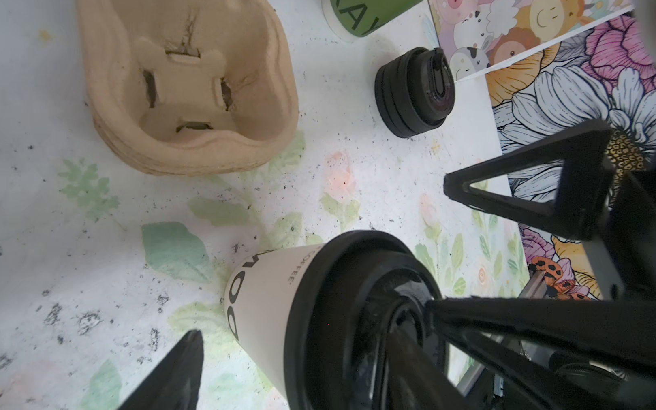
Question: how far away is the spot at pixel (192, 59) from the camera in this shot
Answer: 0.160 m

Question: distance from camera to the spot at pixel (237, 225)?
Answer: 0.199 m

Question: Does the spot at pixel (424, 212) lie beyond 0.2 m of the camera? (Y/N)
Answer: Y

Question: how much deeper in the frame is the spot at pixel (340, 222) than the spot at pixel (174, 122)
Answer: 0.118 m

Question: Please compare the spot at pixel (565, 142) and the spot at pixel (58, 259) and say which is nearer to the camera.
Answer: the spot at pixel (58, 259)

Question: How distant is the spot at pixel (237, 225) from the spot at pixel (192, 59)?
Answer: 0.109 m

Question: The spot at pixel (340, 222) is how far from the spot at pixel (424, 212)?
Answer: 0.150 m

